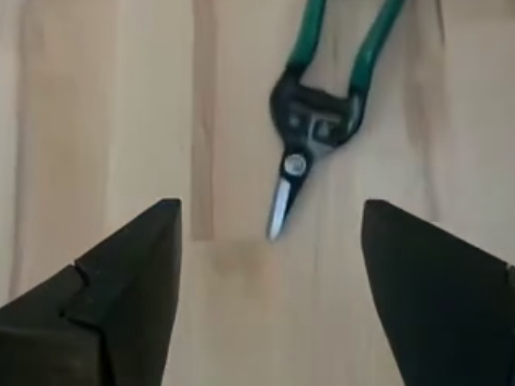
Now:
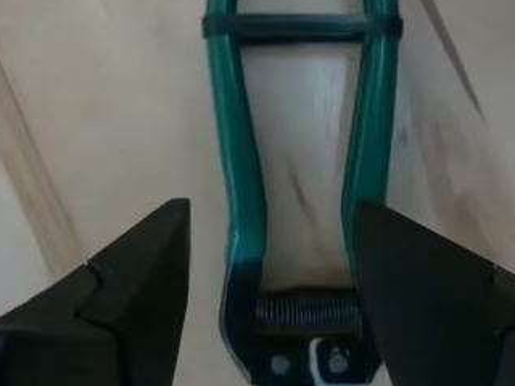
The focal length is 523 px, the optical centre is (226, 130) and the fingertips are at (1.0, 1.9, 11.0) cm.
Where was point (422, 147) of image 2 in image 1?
[406, 53]
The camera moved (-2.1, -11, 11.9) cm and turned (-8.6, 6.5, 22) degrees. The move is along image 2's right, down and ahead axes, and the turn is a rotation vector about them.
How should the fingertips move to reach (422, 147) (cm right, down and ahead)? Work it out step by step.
Match in image 1: (406, 53)
Lens distortion: small
Corrected for the turn = (406, 53) rotated by (8.6, -6.5, -22) degrees = (292, -77)
Disparity in y = -77 - 147 = -224 px
Pixels from centre = -77 - 130 = -207 px
Depth = (focal length * move down - pixels from centre * move ahead) / disparity = (523 * (-11) - (-207) * 11.9) / (-224) = (-5753 - (-2463.3)) / (-224) = -3289.7 / (-224) = 14.7 cm
Right of the camera = (x - centre x) * depth / focal length = (422 - 226) * 14.7 / 523 = 5.5 cm
Down from the camera = (y - centre y) * depth / focal length = (147 - 130) * 14.7 / 523 = 0.5 cm
From the fingertips = (right, down, depth) - fingertips = (5.5, 0.5, 14.7) - (1.0, 1.9, 11.0) = (4.5, -1.4, 3.7) cm
If I closed now, would that point be between the fingertips? no
